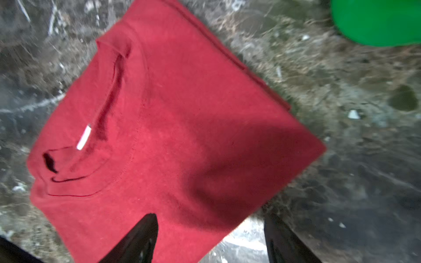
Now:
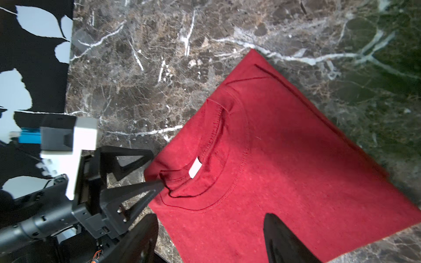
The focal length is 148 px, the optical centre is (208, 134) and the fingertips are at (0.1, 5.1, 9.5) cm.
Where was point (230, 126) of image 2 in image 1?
[128, 75]
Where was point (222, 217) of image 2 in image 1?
[122, 196]
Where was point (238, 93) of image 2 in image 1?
[134, 31]
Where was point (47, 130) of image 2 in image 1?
out of view
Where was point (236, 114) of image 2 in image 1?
[134, 58]
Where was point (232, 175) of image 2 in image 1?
[130, 137]
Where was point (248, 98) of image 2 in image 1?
[147, 36]
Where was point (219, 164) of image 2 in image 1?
[116, 126]
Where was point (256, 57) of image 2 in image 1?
out of view
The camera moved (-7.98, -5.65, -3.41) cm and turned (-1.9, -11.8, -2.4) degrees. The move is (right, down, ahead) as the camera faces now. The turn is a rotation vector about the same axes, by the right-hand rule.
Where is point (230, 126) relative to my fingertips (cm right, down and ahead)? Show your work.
Match in image 1: (128, 75)
Lens distortion: small
With the camera's turn undone = (128, 75) rotated by (1.9, 11.8, 2.4) degrees = (165, 72)
Parallax in x = 165 - 230 = -65 px
Pixels from centre = 165 - 208 = -43 px
Depth = (focal length × move right - pixels from centre × move ahead) / parallax = (148 × (-7.98) - (-43) × (-3.41)) / (-65) = (-1181.04 - 146.63) / (-65) = -1327.67 / (-65) = 20.4 cm
Right of the camera = (x - centre x) × depth / focal length = (230 - 208) × 20.4 / 148 = 3.0 cm
Down from the camera = (y - centre y) × depth / focal length = (126 - 134) × 20.4 / 148 = -1.1 cm
From the fingertips = (right, down, depth) - fingertips = (3.0, -1.1, 20.4) - (0.1, 5.1, 9.5) = (2.9, -6.2, 10.9) cm
Would closing now pinch that exact spot? no
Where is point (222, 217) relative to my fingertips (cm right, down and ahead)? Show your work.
Match in image 1: (122, 196)
Lens distortion: small
With the camera's turn undone = (122, 196) rotated by (1.9, 11.8, 2.4) degrees = (158, 182)
Parallax in x = 158 - 222 = -64 px
Pixels from centre = 158 - 208 = -50 px
Depth = (focal length × move right - pixels from centre × move ahead) / parallax = (148 × (-7.98) - (-50) × (-3.41)) / (-64) = (-1181.04 - 170.5) / (-64) = -1351.54 / (-64) = 21.1 cm
Right of the camera ≈ 2.0 cm
Down from the camera ≈ 11.0 cm
From the fingertips = (right, down, depth) - fingertips = (2.0, 11.0, 21.1) - (0.1, 5.1, 9.5) = (1.9, 5.9, 11.6) cm
Would closing now pinch that exact spot? no
